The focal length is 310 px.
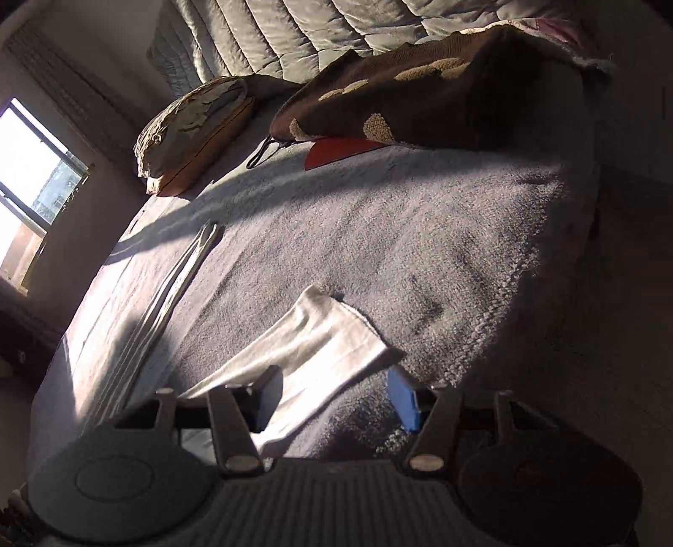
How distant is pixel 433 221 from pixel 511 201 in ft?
0.21

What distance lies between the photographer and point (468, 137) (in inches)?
9.34

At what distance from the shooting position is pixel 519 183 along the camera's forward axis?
204 mm

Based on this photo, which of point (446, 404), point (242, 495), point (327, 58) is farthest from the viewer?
point (327, 58)

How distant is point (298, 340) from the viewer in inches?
9.54

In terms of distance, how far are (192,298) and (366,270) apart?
273 mm

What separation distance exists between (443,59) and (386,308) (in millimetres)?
345

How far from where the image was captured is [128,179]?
6.783 ft

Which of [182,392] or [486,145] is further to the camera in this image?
[182,392]

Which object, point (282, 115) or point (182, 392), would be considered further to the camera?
point (282, 115)

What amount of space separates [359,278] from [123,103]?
2769 millimetres

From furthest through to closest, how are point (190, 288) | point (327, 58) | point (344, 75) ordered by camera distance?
point (327, 58) > point (344, 75) > point (190, 288)

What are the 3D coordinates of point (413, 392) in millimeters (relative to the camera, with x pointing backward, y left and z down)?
(-92, -24, 37)

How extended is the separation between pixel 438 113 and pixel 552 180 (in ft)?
0.38

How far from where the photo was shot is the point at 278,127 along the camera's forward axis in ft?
1.57

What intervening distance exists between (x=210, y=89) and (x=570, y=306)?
975mm

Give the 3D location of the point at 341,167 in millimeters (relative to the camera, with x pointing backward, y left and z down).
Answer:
(-368, -6, -128)

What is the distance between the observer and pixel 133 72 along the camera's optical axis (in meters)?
1.68

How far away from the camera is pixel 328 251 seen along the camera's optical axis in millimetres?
287

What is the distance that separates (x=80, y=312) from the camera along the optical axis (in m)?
1.18

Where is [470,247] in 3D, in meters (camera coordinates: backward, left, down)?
(-0.201, -0.091, -0.019)

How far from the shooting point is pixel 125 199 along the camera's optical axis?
7.053 feet

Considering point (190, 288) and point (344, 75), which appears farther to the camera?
point (344, 75)
